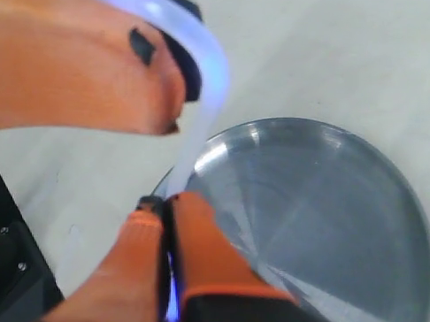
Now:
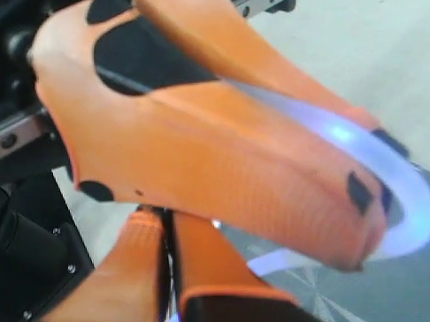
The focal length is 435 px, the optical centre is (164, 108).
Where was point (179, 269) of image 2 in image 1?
on the gripper
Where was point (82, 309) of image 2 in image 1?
on the gripper
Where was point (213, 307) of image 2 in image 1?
on the gripper
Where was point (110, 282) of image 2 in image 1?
on the gripper
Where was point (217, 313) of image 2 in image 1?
on the gripper
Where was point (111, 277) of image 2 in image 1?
on the gripper
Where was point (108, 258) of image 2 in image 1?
on the gripper
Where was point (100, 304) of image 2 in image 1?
on the gripper
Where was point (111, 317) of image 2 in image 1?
on the gripper
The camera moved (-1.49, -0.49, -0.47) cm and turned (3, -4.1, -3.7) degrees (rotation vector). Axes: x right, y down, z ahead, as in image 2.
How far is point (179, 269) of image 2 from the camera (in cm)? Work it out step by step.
In image 1: it moves with the camera, so can't triangulate
Depth by eye ≈ 8.3 cm
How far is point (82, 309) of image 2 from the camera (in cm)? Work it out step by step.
In image 1: it moves with the camera, so can't triangulate
Depth by eye ≈ 6.8 cm
